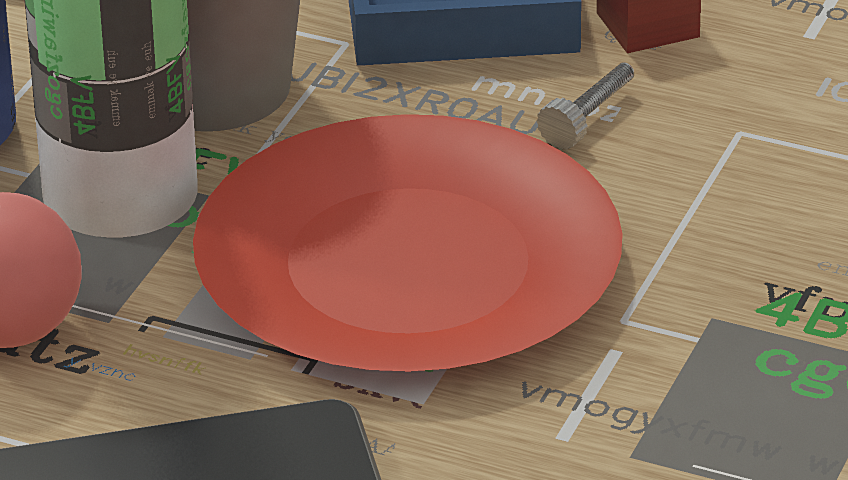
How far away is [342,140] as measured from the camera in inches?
58.11

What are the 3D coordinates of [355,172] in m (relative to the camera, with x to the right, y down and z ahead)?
(-0.026, -0.026, 1.466)

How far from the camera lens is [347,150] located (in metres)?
1.47

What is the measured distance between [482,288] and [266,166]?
0.348 ft

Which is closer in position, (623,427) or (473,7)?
(623,427)

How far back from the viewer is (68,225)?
57.21 inches

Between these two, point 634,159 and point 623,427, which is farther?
point 634,159

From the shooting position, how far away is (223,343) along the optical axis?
1.40 meters

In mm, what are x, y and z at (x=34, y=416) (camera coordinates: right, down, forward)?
(-140, 63, 1363)

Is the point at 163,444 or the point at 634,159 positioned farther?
the point at 634,159

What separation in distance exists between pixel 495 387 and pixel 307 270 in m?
0.10

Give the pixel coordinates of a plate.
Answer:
(407, 242)

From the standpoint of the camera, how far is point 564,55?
154.4 cm

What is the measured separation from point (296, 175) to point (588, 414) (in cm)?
17.1

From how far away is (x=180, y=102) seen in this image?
56.34 inches

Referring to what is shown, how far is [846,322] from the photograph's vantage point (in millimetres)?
1401

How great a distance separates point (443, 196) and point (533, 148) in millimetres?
40

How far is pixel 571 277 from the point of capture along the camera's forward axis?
140.6cm
